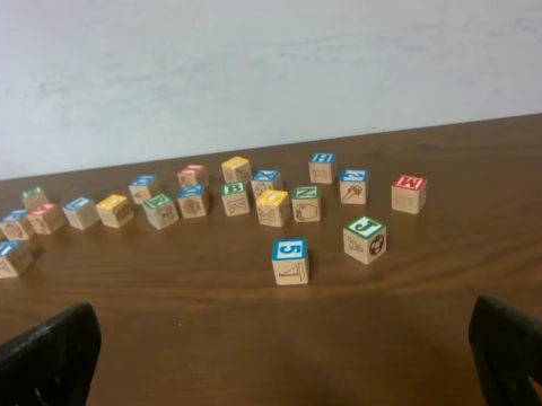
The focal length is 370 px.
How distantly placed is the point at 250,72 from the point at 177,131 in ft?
0.519

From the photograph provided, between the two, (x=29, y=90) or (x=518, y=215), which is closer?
(x=518, y=215)

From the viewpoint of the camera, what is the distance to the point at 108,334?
32.5cm

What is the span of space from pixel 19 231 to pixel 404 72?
0.581m

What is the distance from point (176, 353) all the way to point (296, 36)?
1.467ft

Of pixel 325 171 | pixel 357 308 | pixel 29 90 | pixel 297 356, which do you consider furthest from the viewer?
pixel 29 90

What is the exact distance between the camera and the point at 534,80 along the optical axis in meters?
0.542

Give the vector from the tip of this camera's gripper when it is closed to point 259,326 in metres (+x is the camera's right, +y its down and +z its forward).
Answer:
(-0.011, 0.068, 0.209)

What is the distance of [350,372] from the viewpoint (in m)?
0.256

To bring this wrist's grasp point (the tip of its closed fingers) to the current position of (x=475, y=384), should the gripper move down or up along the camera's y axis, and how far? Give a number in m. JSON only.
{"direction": "down", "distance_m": 0.083}

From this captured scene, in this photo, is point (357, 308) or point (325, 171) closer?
point (357, 308)

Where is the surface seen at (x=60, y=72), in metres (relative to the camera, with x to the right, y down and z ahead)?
(-0.330, -0.205, 0.576)

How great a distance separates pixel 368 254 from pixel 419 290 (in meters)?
0.054

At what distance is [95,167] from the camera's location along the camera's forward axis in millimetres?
662

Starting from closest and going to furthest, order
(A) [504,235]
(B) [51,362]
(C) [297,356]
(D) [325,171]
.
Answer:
(B) [51,362] → (C) [297,356] → (A) [504,235] → (D) [325,171]

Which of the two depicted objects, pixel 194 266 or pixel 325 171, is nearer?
pixel 194 266

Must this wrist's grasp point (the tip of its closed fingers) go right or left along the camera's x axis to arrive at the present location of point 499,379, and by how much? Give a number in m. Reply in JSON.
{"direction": "right", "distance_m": 0.051}

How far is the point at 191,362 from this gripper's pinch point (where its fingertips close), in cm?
22.1

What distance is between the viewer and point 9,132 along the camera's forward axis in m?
0.635

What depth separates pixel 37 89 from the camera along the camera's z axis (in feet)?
1.943

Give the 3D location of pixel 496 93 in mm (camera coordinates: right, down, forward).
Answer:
(348, -170, 555)

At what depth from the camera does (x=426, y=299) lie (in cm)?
29.8

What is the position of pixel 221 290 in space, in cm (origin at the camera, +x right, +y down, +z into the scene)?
(-4.6, 8.3, 34.8)

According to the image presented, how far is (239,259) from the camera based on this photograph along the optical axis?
0.381 m

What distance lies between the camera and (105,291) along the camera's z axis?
0.375m

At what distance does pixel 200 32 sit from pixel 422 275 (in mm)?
449

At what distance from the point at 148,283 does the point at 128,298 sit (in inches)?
0.93
